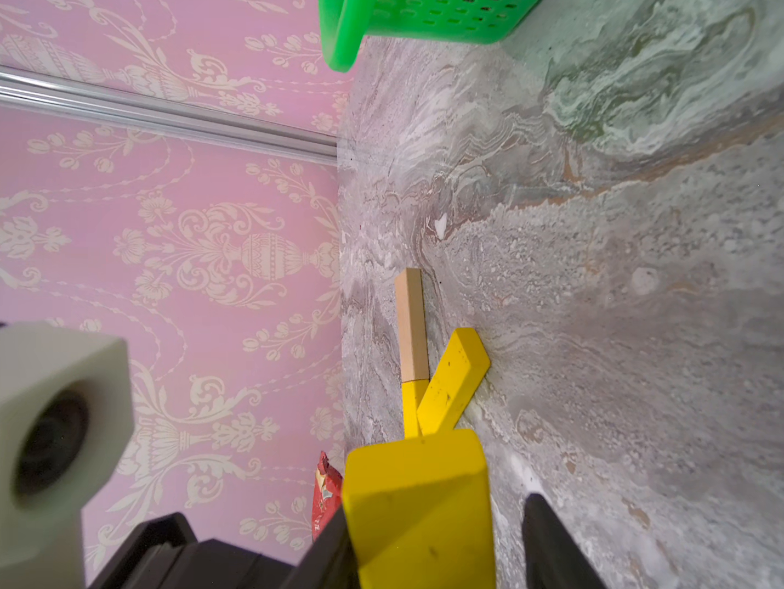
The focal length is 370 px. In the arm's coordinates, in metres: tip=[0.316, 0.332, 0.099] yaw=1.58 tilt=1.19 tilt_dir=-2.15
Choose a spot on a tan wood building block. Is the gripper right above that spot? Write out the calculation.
Tan wood building block: at (408, 281)
Going straight down, the gripper lands at: (660, 469)
Gap right in the picture ≈ -0.206 m
Gap up in the picture ≈ 0.089 m
Picture right, in the arm's axes = (cos(yaw), sin(yaw)) = (cos(1.58), sin(1.58)) = (-0.009, 1.000)
Picture up, in the arm's axes = (-sin(yaw), cos(yaw)) = (-1.000, -0.009)
Move = gap right × picture right + gap up × picture up = -0.206 × (-0.009, 1.000) + 0.089 × (-1.000, -0.009) = (-0.087, -0.207) m
Goal = tip + move = (0.316, 0.332) + (-0.087, -0.207) = (0.229, 0.125) m
Distance to move = √((-0.087)² + (-0.207)²) = 0.225 m
Lined up (within 0.02 m)? 0.225 ≥ 0.02, so no
